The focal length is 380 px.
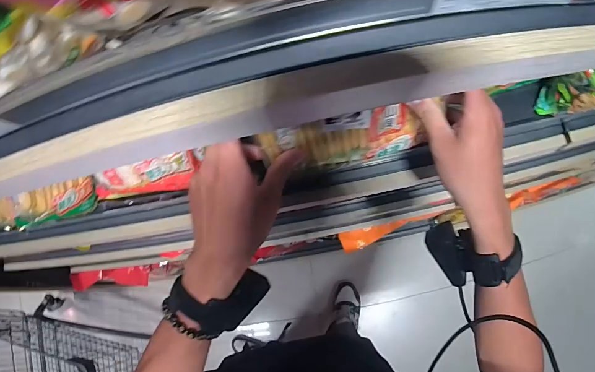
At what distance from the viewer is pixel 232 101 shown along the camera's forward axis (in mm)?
169

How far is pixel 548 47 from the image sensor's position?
6.05 inches

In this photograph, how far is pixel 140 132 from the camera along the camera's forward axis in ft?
0.562

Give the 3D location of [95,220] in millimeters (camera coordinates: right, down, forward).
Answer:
(-263, 48, 449)

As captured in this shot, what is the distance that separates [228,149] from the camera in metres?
0.307

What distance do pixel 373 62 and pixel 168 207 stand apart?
35.3cm

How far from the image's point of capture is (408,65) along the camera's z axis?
0.162 m

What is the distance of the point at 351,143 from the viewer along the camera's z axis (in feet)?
1.211

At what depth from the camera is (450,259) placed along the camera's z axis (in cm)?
36.0

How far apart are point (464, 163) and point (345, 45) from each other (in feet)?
0.605

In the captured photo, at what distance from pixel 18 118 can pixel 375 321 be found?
1.506m

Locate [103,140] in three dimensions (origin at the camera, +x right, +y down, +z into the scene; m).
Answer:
(-0.097, -0.022, 0.174)

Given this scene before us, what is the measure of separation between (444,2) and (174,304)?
315 mm

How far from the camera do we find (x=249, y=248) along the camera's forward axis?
1.080 feet

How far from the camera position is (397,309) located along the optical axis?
1639 millimetres

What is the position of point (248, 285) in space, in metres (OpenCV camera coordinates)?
(-0.048, 0.099, 0.370)
